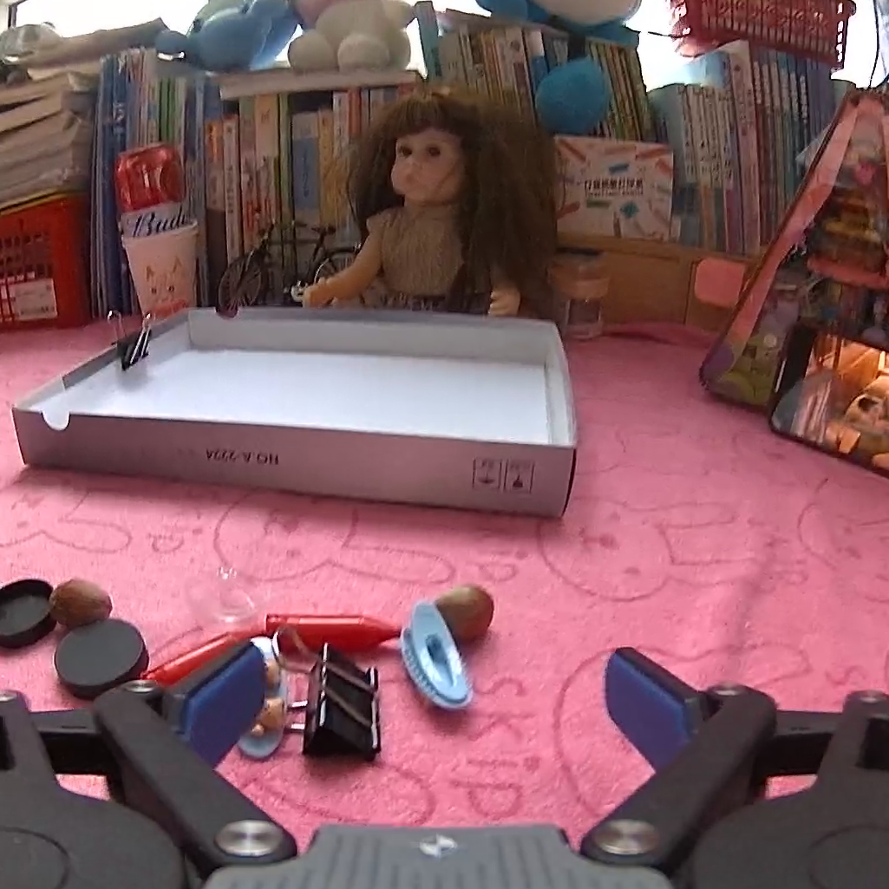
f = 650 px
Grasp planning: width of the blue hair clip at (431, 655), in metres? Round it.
0.02
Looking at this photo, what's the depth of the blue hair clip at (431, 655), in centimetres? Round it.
20
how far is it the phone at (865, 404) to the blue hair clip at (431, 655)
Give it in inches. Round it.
13
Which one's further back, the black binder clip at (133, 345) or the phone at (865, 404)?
black binder clip
